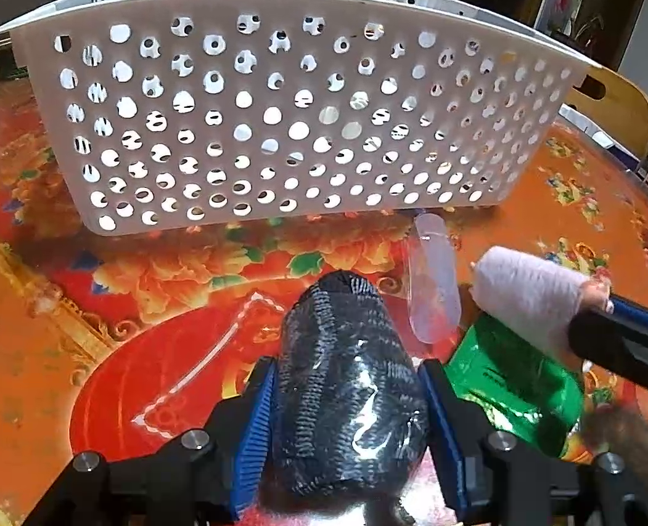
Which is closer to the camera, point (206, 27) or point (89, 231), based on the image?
point (206, 27)

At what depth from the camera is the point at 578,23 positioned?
1555 millimetres

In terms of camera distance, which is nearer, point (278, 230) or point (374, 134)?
point (374, 134)

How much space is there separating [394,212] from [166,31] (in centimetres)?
16.7

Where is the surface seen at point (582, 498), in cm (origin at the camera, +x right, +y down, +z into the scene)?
(5.5, 5.1, 5.5)

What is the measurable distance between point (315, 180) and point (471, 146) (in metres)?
0.08

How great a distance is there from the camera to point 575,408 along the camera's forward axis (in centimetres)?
12.7

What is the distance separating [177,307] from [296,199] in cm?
7.8

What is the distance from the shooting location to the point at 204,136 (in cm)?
14.3

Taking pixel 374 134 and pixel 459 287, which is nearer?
pixel 374 134

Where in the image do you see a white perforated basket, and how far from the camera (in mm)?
(296, 126), 150 mm

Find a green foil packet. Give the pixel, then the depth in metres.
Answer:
(518, 380), 0.144 metres

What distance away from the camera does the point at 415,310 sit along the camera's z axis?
0.15 metres

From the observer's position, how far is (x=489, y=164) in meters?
0.20

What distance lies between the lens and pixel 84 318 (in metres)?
0.15

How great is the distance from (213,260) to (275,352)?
2.42 inches

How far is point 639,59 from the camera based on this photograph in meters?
1.93

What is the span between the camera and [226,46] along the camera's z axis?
0.379 feet

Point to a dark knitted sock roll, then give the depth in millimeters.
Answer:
[340,324], 106 millimeters

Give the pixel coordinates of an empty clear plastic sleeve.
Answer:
(434,275)

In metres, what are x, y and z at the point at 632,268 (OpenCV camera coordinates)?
(0.247, 0.003, 0.230)
